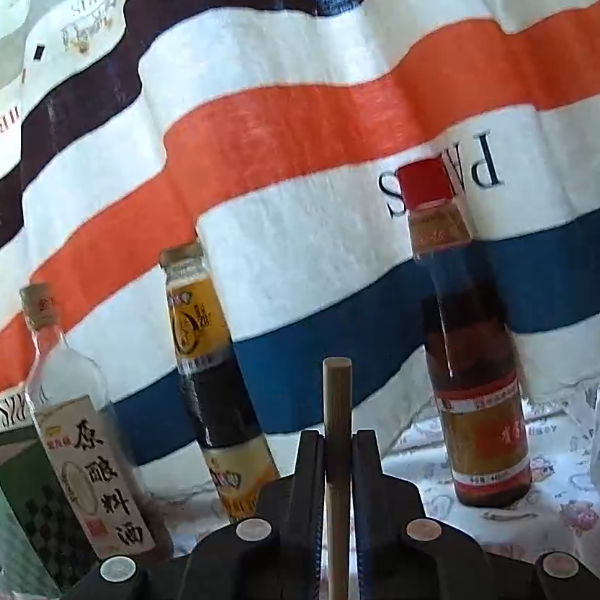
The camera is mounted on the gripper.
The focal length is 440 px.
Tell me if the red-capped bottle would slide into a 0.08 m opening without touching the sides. yes
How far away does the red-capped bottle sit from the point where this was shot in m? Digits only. 0.292
